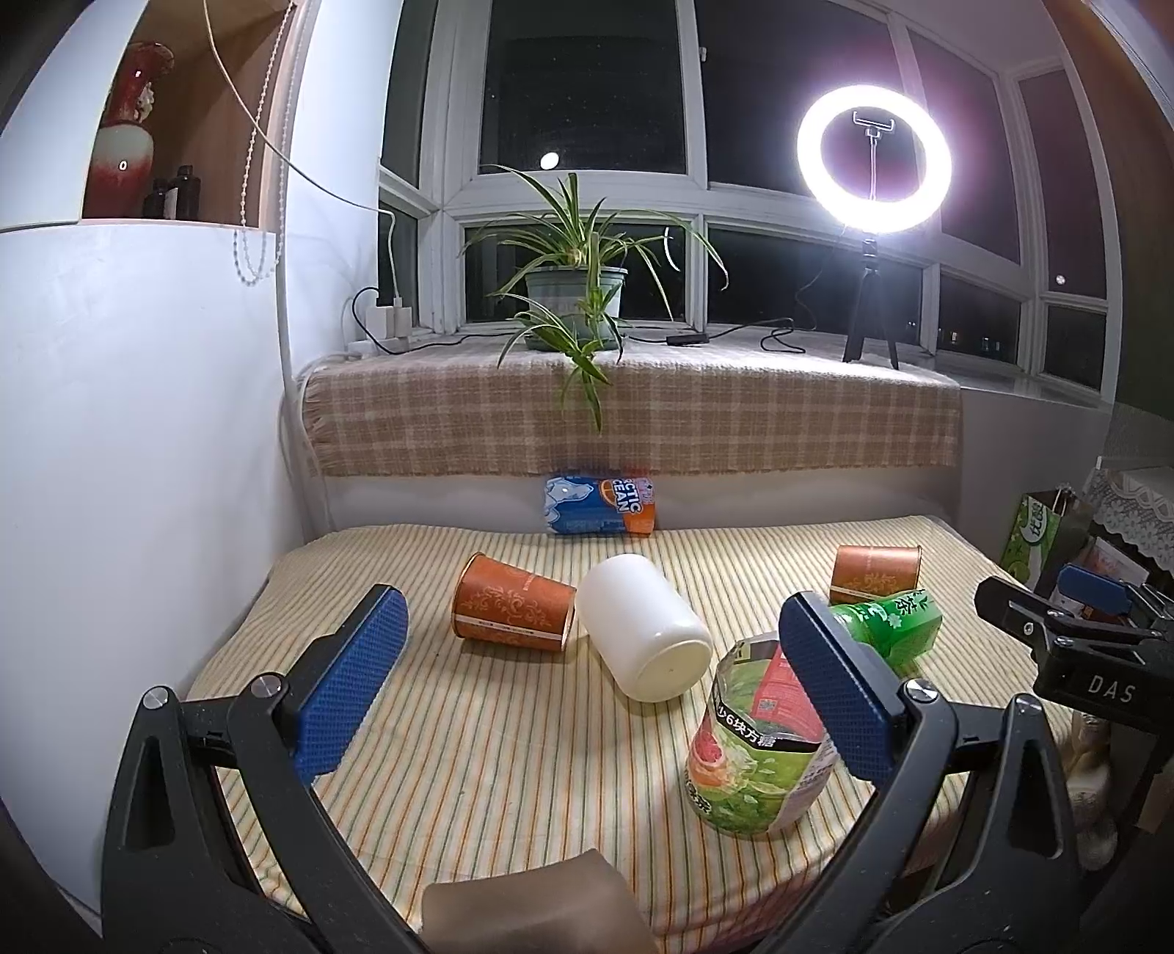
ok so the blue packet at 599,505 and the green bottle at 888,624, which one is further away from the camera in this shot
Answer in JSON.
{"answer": "blue packet"}

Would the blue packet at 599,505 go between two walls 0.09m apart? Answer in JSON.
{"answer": true}

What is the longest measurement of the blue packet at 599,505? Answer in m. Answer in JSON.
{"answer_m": 0.122}

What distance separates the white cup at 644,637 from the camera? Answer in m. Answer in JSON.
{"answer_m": 0.268}

